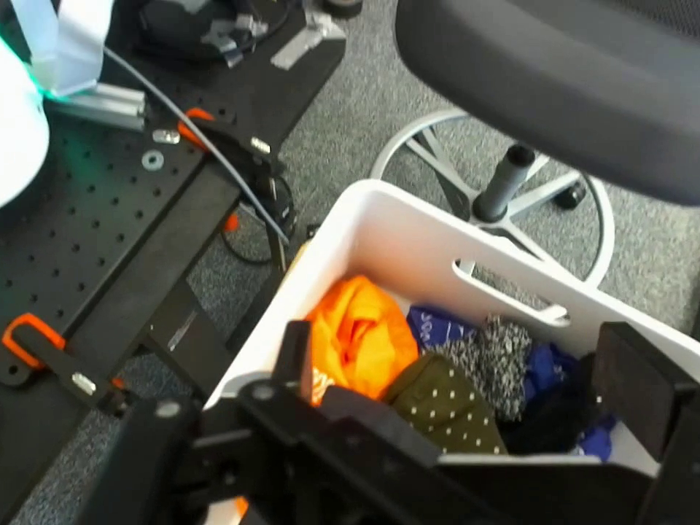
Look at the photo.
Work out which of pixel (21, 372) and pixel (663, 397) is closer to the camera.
pixel (663, 397)
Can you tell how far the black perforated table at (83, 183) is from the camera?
47.4cm
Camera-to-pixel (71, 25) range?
37.4cm
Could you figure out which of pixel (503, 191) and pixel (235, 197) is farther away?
pixel (503, 191)
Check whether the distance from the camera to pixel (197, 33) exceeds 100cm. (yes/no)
no
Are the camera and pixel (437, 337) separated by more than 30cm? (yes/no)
yes
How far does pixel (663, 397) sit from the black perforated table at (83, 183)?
47.7cm
